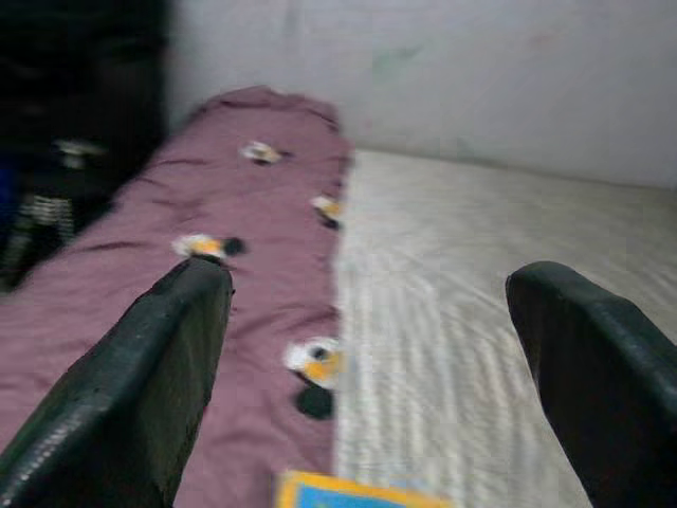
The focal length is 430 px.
(1) Determine whether the surface at column 253, row 156 is positioned at a distance of less than 20in from the camera.
Solution: No.
(2) Tell me how far into the scene the surface at column 310, row 282 sits, measured from the camera. I need it in inches.
Solution: Roughly 26.9in.
(3) How far away does the surface at column 546, row 369 sit from the point where this was shot? I need it in inches.
Solution: Roughly 3.5in.
(4) Is the surface at column 315, row 257 nearer than 13in to the camera or not?
Solution: No.
(5) Quick one: depth of the surface at column 215, row 331? I need it in inches.
Solution: Roughly 3.6in.
(6) Check whether the distance from the camera to the surface at column 601, row 302 exceeds 2in.
Solution: Yes.
